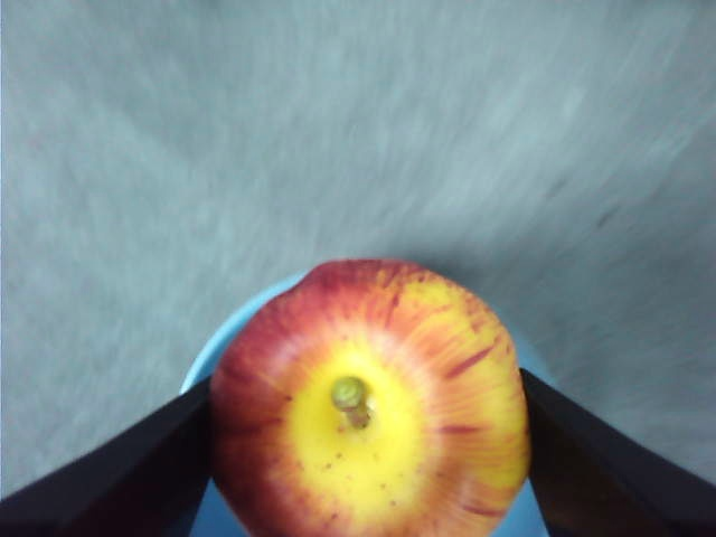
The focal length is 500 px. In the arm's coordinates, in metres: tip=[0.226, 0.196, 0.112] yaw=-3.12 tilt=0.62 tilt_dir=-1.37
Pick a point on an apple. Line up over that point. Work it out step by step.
Apple: pixel (369, 408)
Spot straight below the gripper: (371, 388)
Error right in the image ≈ 0.003 m
Error up in the image ≈ -0.004 m
Image right, in the arm's axes = (cos(yaw), sin(yaw)) = (cos(-3.12), sin(-3.12)) = (-1.000, -0.022)
Image up, in the arm's axes = (-sin(yaw), cos(yaw)) = (0.022, -1.000)
Move = error right · image right + error up · image up = 0.003 · (-1.000, -0.022) + (-0.004) · (0.022, -1.000) = (-0.003, 0.004) m
Target = tip + move = (0.226, 0.196) + (-0.003, 0.004) = (0.223, 0.200) m
Length of the move = √((-0.003)² + 0.004²) = 0.005 m
Lined up to begin with (within 0.02 m)? 0.005 < 0.02, so yes
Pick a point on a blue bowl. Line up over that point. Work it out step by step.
Blue bowl: pixel (215, 520)
Spot straight below the gripper: (371, 388)
Error right in the image ≈ -0.054 m
Error up in the image ≈ -0.042 m
Image right, in the arm's axes = (cos(yaw), sin(yaw)) = (cos(-3.12), sin(-3.12)) = (-1.000, -0.022)
Image up, in the arm's axes = (-sin(yaw), cos(yaw)) = (0.022, -1.000)
Move = error right · image right + error up · image up = -0.054 · (-1.000, -0.022) + (-0.042) · (0.022, -1.000) = (0.053, 0.043) m
Target = tip + move = (0.226, 0.196) + (0.053, 0.043) = (0.279, 0.239) m
Length of the move = √(0.053² + 0.043²) = 0.068 m
Lined up to begin with (within 0.02 m)? 0.068 ≥ 0.02, so no
